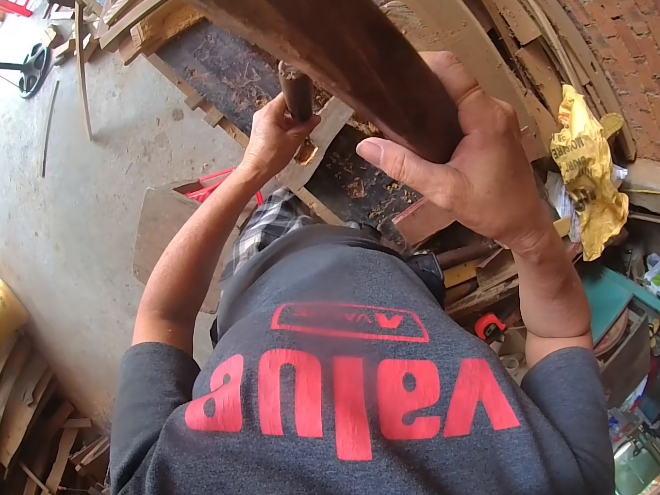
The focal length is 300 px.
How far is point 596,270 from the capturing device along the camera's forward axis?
1183 mm

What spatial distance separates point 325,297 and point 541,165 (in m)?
1.195

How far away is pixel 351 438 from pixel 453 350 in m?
0.100

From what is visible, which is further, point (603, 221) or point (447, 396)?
point (603, 221)

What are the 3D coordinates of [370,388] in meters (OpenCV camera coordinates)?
(0.024, 0.090, 0.173)

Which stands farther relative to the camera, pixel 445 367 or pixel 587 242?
pixel 587 242

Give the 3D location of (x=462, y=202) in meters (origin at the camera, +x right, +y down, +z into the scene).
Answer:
(0.074, -0.025, 0.155)

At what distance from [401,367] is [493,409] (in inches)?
2.96

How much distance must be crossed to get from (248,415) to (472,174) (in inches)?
7.59

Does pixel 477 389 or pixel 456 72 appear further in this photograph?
pixel 477 389

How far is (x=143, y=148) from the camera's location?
112.1cm

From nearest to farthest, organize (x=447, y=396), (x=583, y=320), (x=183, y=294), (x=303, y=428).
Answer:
(x=303, y=428), (x=447, y=396), (x=583, y=320), (x=183, y=294)

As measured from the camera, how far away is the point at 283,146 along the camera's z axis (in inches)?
13.29

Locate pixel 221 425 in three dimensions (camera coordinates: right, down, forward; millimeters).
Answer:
(-70, 110, 154)

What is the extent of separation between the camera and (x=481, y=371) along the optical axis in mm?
182

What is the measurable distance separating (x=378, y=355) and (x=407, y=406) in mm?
41

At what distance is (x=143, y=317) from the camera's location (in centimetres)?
27.1

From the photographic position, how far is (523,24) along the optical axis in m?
0.727

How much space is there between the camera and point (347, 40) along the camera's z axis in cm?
10.0

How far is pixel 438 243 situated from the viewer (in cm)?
59.2

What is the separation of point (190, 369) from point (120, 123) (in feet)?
4.529

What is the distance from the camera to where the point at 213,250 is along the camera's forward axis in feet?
1.071

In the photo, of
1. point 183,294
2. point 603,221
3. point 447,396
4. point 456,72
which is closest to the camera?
point 456,72
